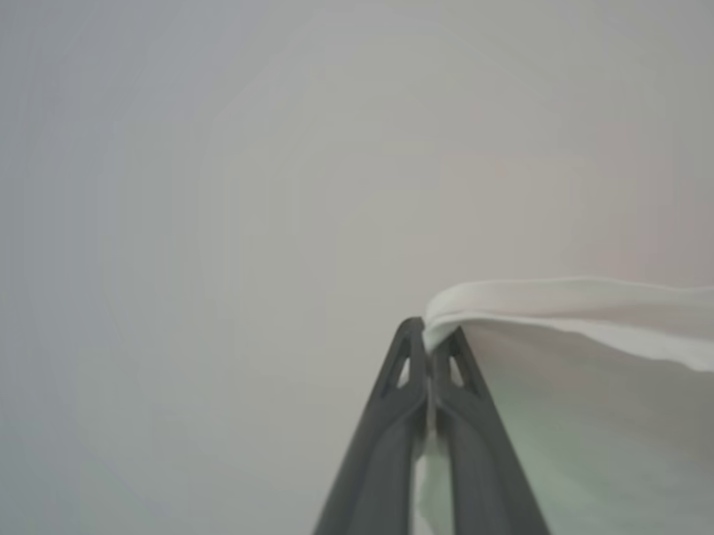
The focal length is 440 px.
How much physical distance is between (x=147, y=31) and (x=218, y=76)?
0.08 meters

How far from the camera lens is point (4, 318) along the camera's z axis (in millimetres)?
397

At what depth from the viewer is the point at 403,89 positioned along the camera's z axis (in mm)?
335

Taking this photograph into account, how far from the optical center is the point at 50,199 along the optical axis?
0.38 meters

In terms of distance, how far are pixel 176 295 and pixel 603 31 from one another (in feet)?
1.37

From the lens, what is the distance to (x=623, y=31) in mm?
323

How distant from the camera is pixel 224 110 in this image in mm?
337

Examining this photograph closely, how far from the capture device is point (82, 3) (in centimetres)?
36.3

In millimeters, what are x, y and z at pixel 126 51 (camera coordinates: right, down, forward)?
(-178, -168, 360)

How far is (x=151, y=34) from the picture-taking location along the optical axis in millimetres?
358

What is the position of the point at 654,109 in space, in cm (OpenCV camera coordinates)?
(25.3, -13.7, 32.6)

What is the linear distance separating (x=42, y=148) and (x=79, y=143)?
0.03m

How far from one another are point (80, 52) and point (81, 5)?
37 millimetres

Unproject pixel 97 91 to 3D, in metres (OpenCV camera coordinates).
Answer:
(-0.200, -0.137, 0.365)

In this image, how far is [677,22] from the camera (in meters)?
0.31

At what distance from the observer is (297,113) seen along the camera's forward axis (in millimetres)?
336
